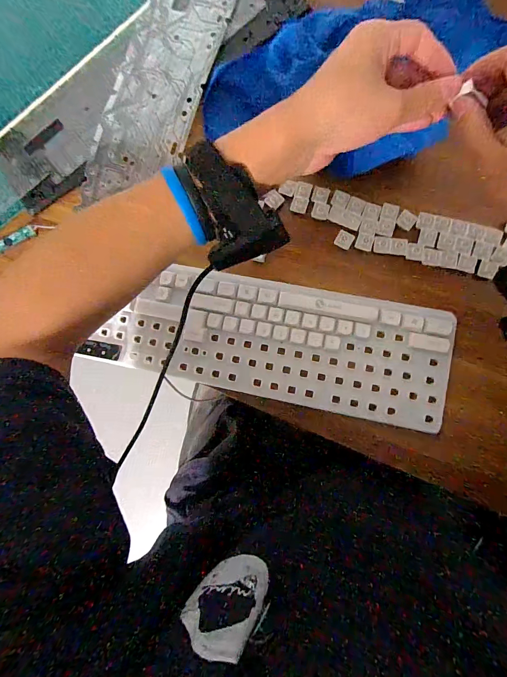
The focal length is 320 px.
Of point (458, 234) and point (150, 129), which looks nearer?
point (458, 234)

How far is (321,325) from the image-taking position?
35.0 cm

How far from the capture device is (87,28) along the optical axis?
17.09 inches

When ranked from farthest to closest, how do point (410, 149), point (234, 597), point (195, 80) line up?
point (195, 80) > point (410, 149) > point (234, 597)

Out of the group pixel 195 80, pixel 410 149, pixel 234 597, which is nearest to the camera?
pixel 234 597

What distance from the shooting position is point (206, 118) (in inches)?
15.08

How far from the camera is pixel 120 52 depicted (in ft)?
1.317

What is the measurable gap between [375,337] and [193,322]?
7.91 inches

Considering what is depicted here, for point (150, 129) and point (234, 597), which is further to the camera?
point (150, 129)

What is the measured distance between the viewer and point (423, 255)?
0.349 m

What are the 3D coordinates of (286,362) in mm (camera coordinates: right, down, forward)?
(36, 27, 352)

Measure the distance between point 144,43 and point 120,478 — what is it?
566 mm

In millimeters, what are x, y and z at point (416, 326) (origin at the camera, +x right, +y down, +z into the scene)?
(172, -12, 339)

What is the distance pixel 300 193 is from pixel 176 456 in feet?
1.432

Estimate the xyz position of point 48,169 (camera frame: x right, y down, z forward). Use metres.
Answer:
(-0.251, -0.206, 0.392)

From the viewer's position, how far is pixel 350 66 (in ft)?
0.734

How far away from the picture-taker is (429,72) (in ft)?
0.818

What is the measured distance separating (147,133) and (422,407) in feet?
1.448

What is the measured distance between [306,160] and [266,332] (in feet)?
0.571

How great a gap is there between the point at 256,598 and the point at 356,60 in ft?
1.287

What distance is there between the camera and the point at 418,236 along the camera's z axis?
0.350 meters

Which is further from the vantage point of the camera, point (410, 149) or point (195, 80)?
point (195, 80)

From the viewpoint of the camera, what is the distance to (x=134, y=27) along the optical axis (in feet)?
1.314
